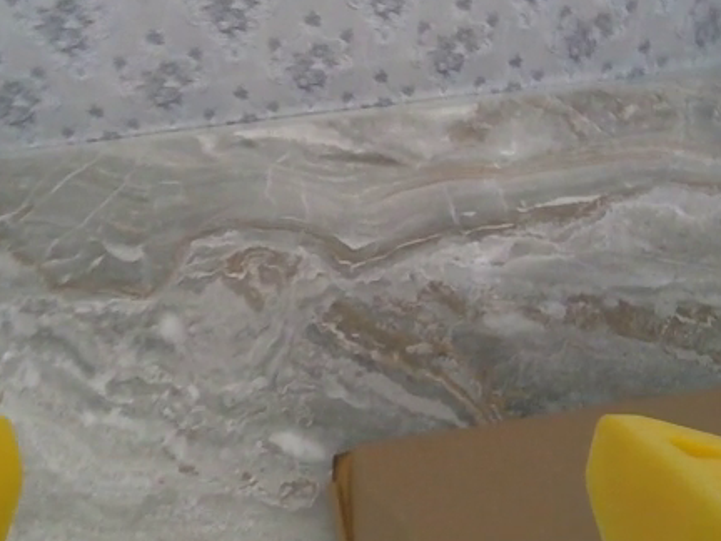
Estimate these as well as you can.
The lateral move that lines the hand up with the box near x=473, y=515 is 3.1 inches to the right.
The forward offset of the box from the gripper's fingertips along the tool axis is 5.5 inches.
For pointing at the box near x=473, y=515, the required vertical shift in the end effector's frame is down.
